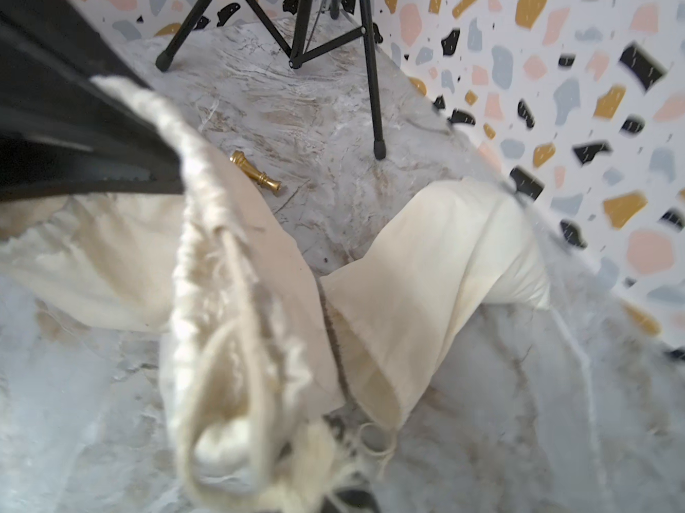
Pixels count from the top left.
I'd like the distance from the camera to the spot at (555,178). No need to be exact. approximately 21 inches
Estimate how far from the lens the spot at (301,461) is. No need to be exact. approximately 3 inches
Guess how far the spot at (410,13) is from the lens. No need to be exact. approximately 24 inches
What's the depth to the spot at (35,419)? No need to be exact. approximately 11 inches
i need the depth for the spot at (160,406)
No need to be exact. approximately 12 inches
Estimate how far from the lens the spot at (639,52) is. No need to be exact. approximately 16 inches
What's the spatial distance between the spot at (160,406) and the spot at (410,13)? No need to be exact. approximately 26 inches
